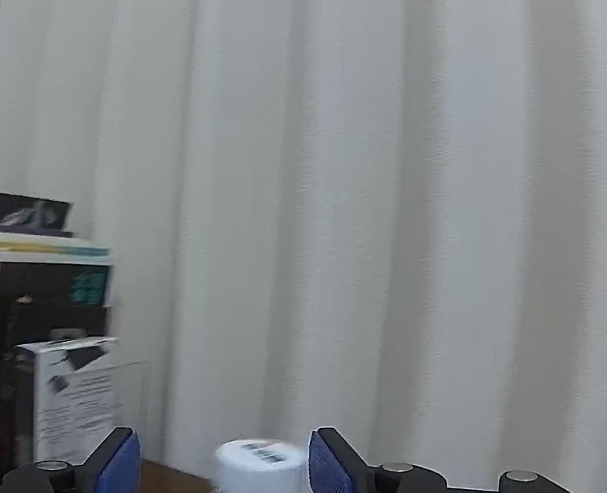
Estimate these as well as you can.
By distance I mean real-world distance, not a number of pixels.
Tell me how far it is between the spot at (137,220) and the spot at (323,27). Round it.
roughly 31 cm
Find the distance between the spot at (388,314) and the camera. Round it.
roughly 58 cm
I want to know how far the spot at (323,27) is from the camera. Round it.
roughly 58 cm
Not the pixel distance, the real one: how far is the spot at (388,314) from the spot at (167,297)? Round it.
roughly 25 cm
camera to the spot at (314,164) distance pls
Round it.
roughly 58 cm
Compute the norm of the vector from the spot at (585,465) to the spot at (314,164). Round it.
roughly 40 cm
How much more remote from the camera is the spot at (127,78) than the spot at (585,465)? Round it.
roughly 20 cm
